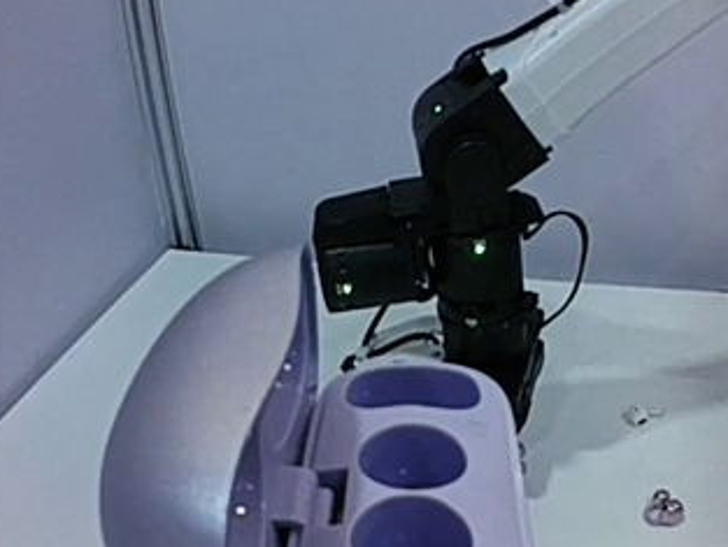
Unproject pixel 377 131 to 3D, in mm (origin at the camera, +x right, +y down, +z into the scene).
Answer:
(15, -153, 843)

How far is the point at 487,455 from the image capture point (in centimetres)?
9.3

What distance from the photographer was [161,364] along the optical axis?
0.08 meters

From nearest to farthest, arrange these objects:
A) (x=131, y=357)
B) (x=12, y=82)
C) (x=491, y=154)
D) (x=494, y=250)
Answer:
(x=491, y=154) → (x=494, y=250) → (x=12, y=82) → (x=131, y=357)

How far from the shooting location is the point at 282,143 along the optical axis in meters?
0.89

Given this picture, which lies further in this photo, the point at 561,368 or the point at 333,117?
the point at 333,117

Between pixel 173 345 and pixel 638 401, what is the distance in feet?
2.00

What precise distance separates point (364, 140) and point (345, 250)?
402 millimetres

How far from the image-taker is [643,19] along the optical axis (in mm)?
400

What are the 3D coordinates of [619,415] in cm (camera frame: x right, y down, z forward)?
(20.7, 11.8, 61.6)

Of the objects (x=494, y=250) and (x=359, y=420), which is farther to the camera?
(x=494, y=250)

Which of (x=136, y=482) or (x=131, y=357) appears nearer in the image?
(x=136, y=482)

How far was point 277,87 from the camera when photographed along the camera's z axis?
2.791 feet

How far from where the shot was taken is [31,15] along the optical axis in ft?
2.22

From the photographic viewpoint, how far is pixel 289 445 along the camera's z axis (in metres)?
0.09

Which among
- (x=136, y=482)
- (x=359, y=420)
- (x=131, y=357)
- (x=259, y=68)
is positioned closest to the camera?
(x=136, y=482)

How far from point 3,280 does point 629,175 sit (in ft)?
2.06

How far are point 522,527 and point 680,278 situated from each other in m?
0.81

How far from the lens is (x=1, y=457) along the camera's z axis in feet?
2.07

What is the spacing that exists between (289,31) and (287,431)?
77.8 centimetres

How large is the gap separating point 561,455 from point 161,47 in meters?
0.62

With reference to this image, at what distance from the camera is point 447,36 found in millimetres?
765

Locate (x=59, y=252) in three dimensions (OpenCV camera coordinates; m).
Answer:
(-0.307, -0.017, 0.757)
